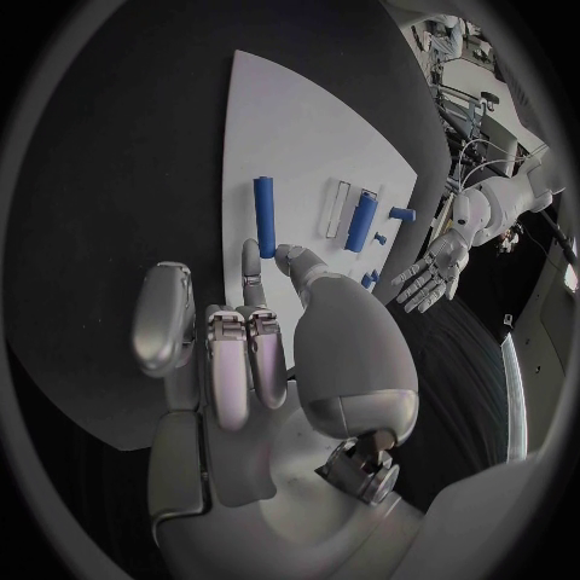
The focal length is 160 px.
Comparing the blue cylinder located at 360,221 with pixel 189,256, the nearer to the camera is pixel 189,256.
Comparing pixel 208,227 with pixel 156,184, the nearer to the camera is pixel 156,184.
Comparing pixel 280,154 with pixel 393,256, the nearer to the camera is pixel 280,154.
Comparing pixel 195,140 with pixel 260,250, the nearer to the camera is pixel 195,140.
